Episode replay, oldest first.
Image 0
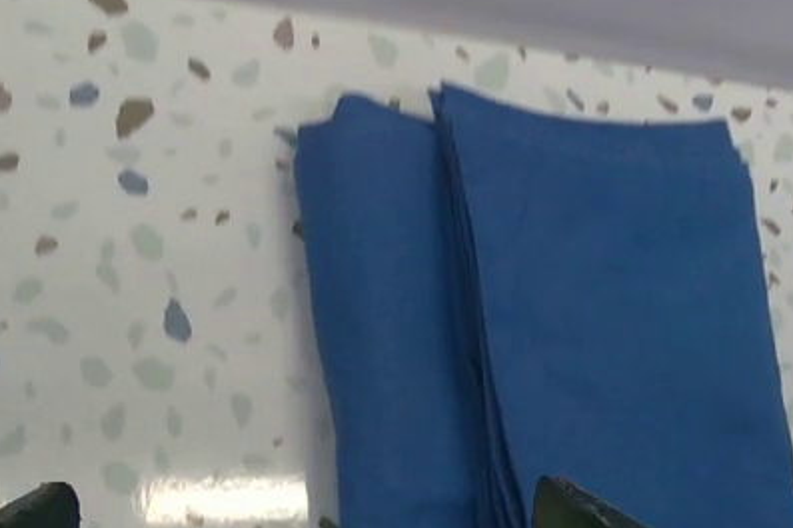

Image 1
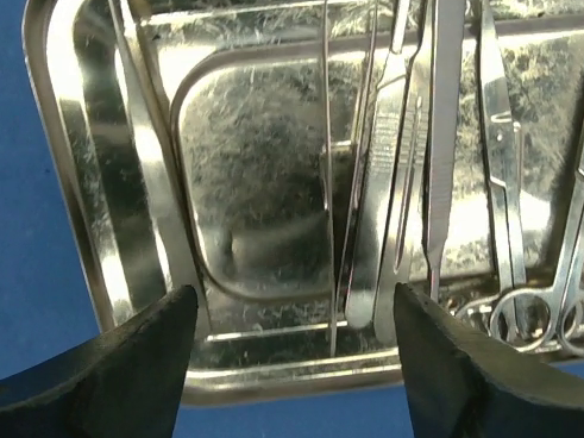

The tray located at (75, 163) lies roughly 3.4in from the fingertips.
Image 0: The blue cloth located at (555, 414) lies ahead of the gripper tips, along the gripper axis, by 5.5in.
